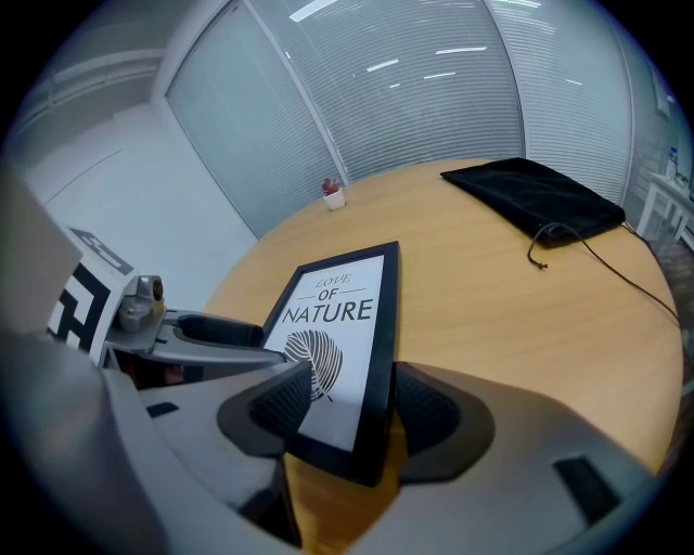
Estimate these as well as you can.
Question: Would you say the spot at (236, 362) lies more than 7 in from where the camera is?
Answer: no

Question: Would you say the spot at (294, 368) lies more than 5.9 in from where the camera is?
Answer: no

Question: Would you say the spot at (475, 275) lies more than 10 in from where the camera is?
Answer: no

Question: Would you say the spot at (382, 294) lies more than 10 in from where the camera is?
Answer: no

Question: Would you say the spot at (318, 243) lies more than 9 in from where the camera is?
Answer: yes

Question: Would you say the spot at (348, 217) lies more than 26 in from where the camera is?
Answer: no

